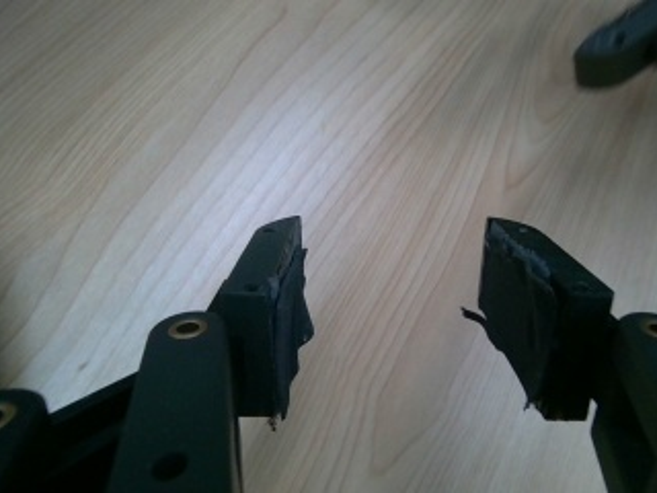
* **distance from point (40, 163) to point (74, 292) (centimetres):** 4.9
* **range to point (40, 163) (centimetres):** 15.9
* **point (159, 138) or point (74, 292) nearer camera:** point (74, 292)
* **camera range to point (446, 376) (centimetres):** 15.5
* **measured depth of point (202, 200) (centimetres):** 16.4
